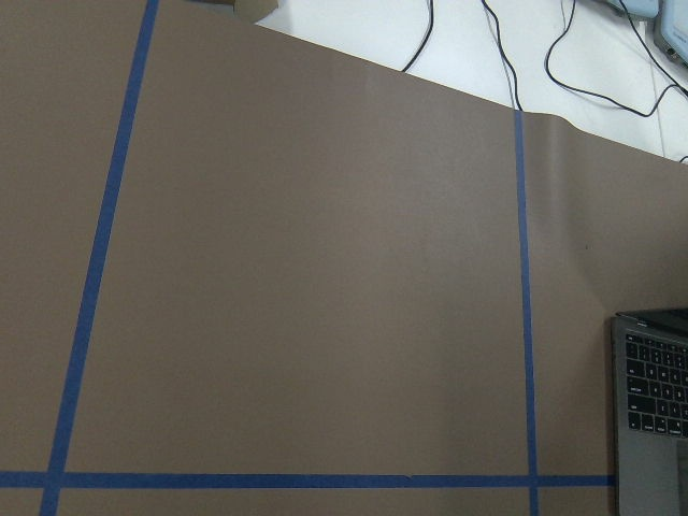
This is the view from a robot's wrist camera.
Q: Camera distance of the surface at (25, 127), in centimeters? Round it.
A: About 38 cm.
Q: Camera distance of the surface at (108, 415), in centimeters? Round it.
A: About 35 cm.
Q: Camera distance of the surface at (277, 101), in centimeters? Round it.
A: About 46 cm.
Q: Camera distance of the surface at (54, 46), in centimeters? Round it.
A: About 40 cm.
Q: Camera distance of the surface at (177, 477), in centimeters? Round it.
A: About 36 cm.
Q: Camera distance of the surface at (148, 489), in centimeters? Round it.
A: About 35 cm.
